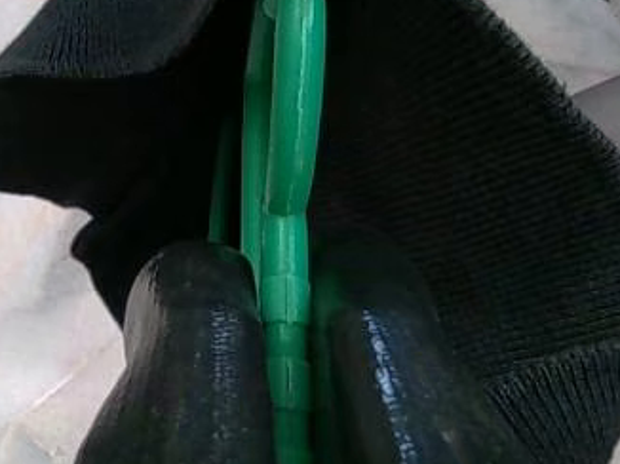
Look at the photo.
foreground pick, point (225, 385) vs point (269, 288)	Point (225, 385)
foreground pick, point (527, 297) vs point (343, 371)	Point (343, 371)
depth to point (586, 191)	9.8 centimetres
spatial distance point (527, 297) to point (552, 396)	1.3 centimetres
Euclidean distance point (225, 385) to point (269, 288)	2.2 centimetres
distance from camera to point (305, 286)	8.6 centimetres
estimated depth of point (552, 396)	10.2 centimetres
